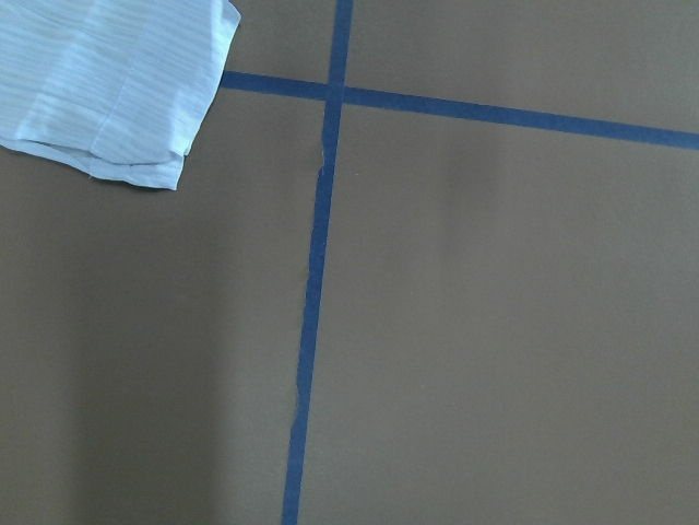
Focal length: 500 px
Guess how far point (341, 506) is from the lens. Tell me briefly.
32.0 cm from the camera.
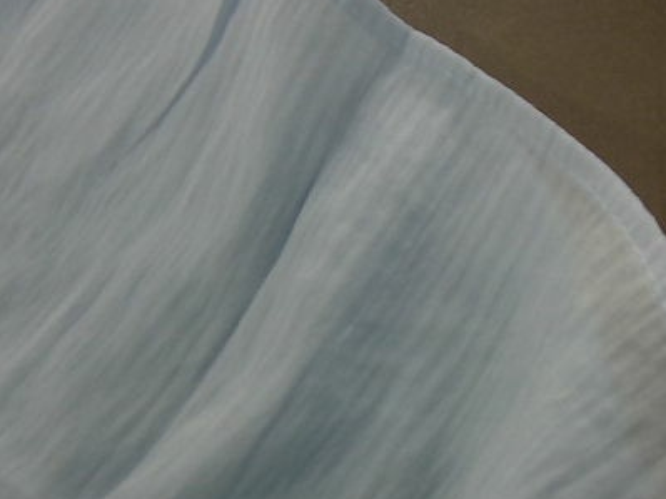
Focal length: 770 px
Guess how far point (456, 494) is from the lens. Tell me briefly.
16.8 cm from the camera.
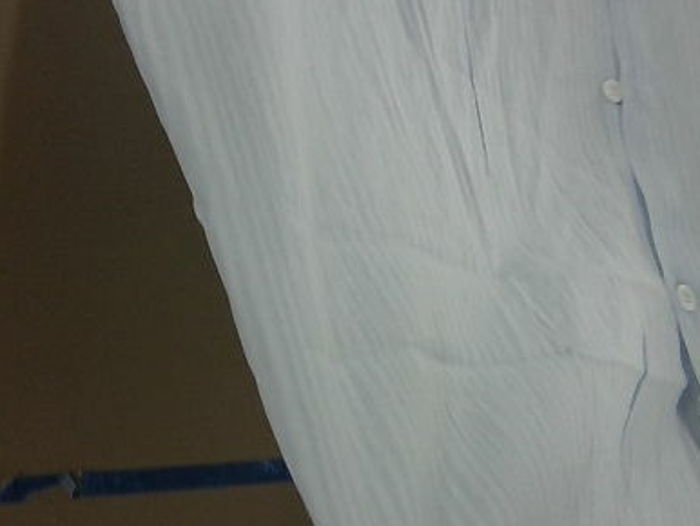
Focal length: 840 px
Guess how far point (180, 231) is from the lens. Tell me briefly.
32.4 cm from the camera.
